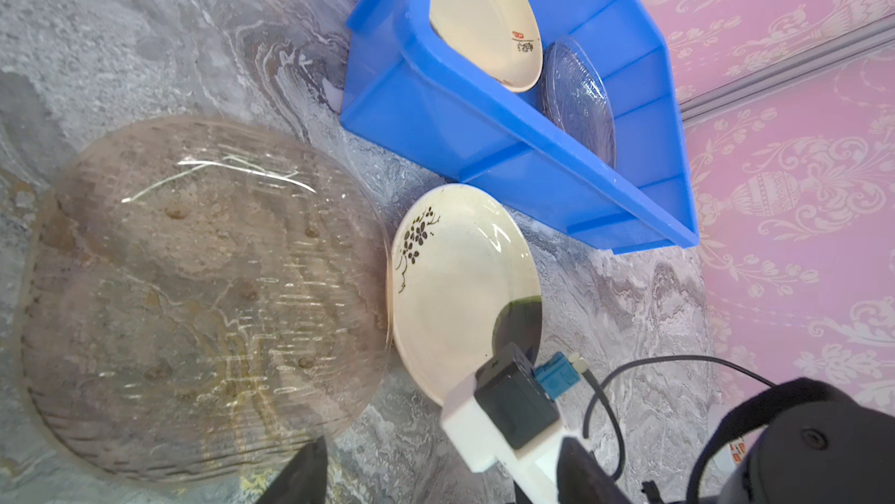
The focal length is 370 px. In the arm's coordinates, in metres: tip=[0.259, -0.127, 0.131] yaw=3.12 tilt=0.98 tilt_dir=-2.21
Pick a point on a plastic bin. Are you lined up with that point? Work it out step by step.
Plastic bin: pixel (426, 105)
Where the gripper would land if it went straight down: (274, 414)
Offset right in the picture ≈ 0.043 m
Offset up in the picture ≈ 0.148 m
Picture right, in the arm's axes = (cos(yaw), sin(yaw)) = (cos(3.12), sin(3.12)) = (-1.000, 0.022)
Picture up, in the arm's axes = (-sin(yaw), cos(yaw)) = (-0.022, -1.000)
Move = offset right · picture right + offset up · picture up = 0.043 · (-1.000, 0.022) + 0.148 · (-0.022, -1.000) = (-0.046, -0.147) m
New position = tip + move = (0.259, -0.127) + (-0.046, -0.147) = (0.213, -0.274) m
Distance to move = √((-0.046)² + (-0.147)²) = 0.154 m
Lined up (within 0.02 m)? 0.154 ≥ 0.02, so no
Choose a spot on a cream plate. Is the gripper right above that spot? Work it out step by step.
Cream plate: pixel (463, 278)
Where the gripper would land if it went straight down: (274, 414)
Offset right in the picture ≈ 0.126 m
Offset up in the picture ≈ 0.078 m
Picture right, in the arm's axes = (cos(yaw), sin(yaw)) = (cos(3.12), sin(3.12)) = (-1.000, 0.022)
Picture up, in the arm's axes = (-sin(yaw), cos(yaw)) = (-0.022, -1.000)
Move = offset right · picture right + offset up · picture up = 0.126 · (-1.000, 0.022) + 0.078 · (-0.022, -1.000) = (-0.128, -0.075) m
New position = tip + move = (0.259, -0.127) + (-0.128, -0.075) = (0.131, -0.202) m
Distance to move = √((-0.128)² + (-0.075)²) = 0.148 m
Lined up (within 0.02 m)? 0.148 ≥ 0.02, so no
